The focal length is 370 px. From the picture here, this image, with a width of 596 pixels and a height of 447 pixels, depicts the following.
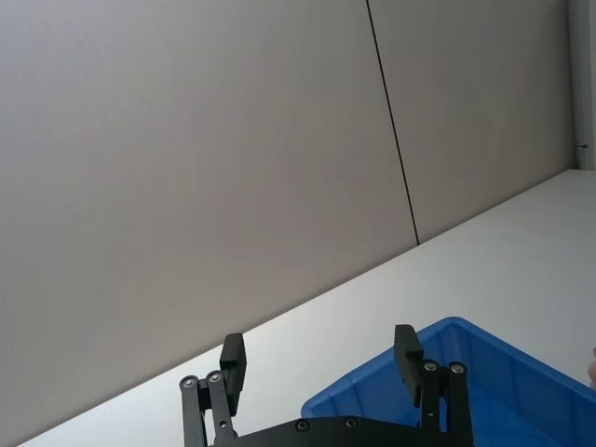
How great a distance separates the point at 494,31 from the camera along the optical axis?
66.6 cm

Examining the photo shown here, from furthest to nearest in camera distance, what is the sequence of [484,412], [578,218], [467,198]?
[467,198]
[578,218]
[484,412]

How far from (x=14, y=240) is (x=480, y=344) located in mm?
517

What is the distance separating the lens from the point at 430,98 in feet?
2.102

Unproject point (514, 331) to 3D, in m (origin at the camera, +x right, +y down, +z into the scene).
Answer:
(0.244, 0.129, 0.413)

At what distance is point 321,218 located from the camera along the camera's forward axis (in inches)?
23.50

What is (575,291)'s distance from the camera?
0.444 meters

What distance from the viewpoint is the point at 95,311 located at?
0.478 meters

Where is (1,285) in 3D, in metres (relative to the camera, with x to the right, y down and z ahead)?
(-0.353, 0.080, 0.430)

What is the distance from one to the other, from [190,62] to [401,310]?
0.438m

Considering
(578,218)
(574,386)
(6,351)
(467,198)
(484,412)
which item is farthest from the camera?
(467,198)

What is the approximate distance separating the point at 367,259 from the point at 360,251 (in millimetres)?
21

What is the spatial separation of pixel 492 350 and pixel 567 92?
28.17 inches

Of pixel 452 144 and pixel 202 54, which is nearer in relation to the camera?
pixel 202 54

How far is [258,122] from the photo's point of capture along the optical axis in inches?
20.79

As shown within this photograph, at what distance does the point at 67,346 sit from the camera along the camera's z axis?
0.471m

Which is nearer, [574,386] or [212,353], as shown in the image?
[574,386]

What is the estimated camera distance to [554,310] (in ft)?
1.395

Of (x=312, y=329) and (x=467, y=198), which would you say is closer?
(x=312, y=329)

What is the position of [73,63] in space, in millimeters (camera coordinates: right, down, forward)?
(-266, -181, 426)

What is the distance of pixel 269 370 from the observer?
46.8cm

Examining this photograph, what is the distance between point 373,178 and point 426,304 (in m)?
0.227

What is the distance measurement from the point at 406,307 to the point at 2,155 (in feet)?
1.751
